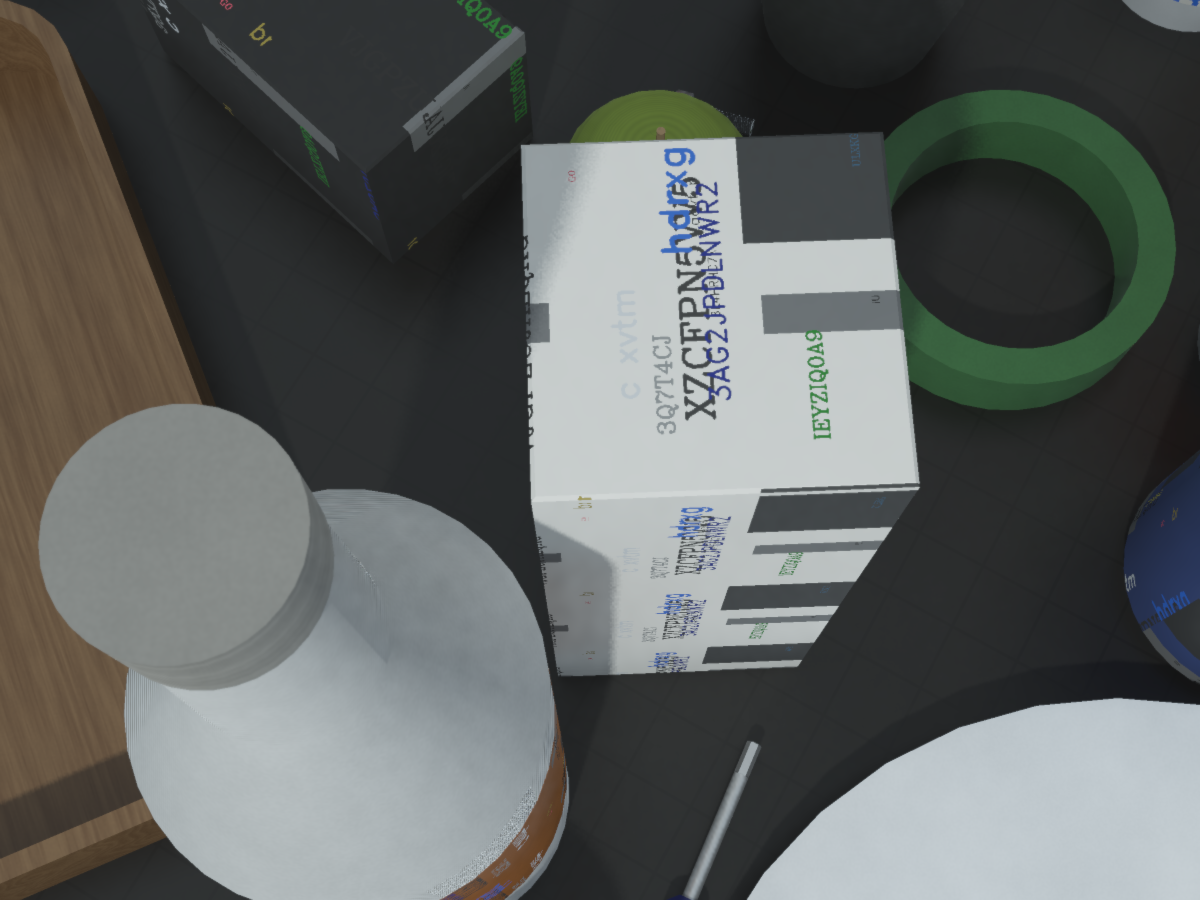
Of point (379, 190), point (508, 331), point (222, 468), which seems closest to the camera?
point (222, 468)

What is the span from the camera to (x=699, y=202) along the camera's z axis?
0.31 metres

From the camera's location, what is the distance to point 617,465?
0.29 meters

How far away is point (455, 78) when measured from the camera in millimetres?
463

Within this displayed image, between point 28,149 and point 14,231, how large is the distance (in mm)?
29

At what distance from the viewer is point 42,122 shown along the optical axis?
1.729 feet

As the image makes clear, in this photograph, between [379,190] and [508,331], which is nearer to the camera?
[379,190]

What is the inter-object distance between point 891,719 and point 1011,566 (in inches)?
2.36

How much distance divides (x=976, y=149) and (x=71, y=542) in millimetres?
401

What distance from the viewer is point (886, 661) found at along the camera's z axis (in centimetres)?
47.7

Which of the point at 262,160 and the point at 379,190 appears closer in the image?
the point at 379,190

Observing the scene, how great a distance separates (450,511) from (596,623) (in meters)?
0.10

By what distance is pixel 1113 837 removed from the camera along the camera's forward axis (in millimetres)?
452

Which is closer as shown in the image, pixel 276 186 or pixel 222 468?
pixel 222 468

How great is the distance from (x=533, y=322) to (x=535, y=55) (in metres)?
0.26

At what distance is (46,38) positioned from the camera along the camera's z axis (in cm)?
49.9

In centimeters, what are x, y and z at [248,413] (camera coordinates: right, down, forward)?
(-10.9, -1.1, 50.0)

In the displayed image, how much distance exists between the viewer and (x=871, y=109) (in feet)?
1.75

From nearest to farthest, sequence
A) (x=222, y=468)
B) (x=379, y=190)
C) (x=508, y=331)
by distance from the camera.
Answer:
(x=222, y=468)
(x=379, y=190)
(x=508, y=331)

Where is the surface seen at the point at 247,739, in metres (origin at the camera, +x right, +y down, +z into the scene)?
(-0.050, 0.041, 0.230)

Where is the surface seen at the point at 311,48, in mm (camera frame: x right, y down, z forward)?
(-83, -116, 466)

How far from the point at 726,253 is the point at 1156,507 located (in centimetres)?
21.1

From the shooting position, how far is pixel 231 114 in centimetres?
53.1
